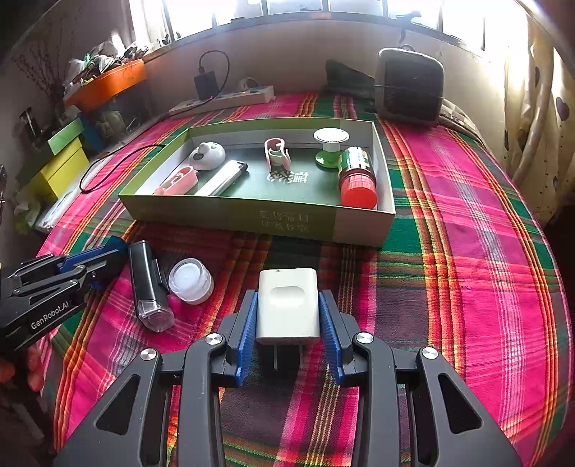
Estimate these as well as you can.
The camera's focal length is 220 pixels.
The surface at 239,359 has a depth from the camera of 71 millimeters.
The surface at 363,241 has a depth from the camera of 146 millimeters.
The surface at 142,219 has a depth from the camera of 191 millimeters.
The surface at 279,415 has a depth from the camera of 90 millimeters.
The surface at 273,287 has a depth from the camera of 115 millimeters.
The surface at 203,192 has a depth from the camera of 190 millimeters.
